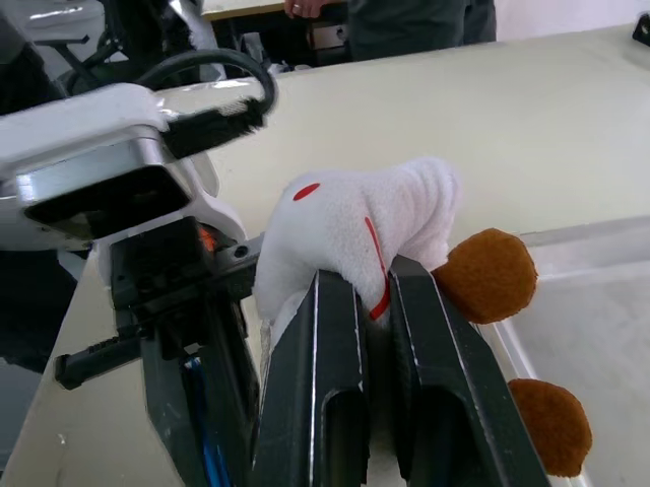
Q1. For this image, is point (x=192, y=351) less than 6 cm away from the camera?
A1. no

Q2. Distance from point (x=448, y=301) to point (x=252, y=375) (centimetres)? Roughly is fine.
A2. approximately 9 cm

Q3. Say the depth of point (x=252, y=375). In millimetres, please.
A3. approximately 139 mm

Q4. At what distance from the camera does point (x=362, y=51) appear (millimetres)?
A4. approximately 900 mm

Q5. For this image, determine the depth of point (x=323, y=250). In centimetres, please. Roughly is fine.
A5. approximately 8 cm

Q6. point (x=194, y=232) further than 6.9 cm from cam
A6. yes

